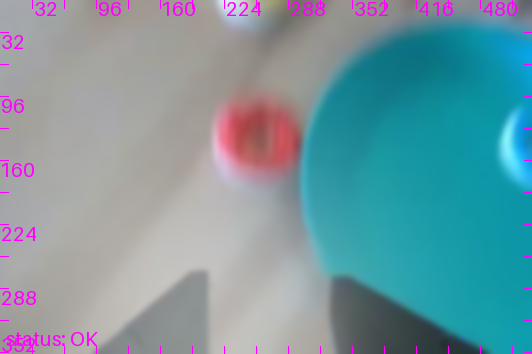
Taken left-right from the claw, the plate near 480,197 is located 5.8 inches right.
